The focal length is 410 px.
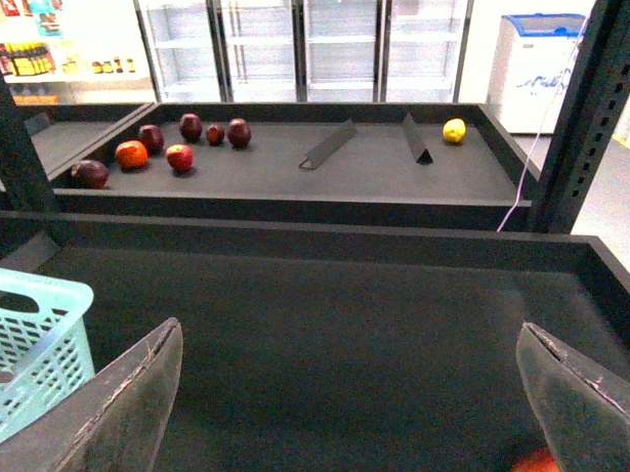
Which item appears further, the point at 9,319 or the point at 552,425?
the point at 9,319

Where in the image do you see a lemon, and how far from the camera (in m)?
[456, 130], 1.257 m

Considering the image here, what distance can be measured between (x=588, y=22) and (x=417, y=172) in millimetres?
532

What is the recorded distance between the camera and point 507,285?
2.374 feet

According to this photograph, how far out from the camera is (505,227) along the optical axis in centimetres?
81.2

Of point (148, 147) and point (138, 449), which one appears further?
point (148, 147)

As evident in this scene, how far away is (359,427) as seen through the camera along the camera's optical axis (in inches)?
19.86

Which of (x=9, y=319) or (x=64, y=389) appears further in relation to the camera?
(x=9, y=319)

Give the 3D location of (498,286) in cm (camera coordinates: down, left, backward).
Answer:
(9.0, -32.7, -72.1)

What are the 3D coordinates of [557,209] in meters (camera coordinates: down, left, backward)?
(-0.047, -0.433, -0.723)

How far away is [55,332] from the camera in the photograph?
412 millimetres

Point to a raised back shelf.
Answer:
(377, 163)

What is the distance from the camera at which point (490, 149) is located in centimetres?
123.3

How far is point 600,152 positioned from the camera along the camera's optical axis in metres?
0.66

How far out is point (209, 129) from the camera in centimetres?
130.4

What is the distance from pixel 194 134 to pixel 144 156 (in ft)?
0.70

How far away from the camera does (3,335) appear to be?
1.742ft

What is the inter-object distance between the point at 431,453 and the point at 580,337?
32.1 cm

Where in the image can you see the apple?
(533, 471)

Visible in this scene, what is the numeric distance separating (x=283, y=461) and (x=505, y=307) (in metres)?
0.44
